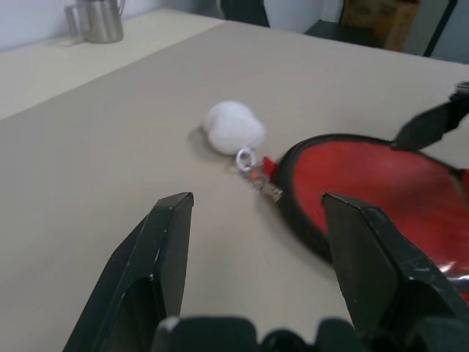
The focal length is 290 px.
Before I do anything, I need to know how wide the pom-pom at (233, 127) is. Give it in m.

About 0.054 metres, judging by the image.

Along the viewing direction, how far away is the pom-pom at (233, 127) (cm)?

27.1 centimetres or so.

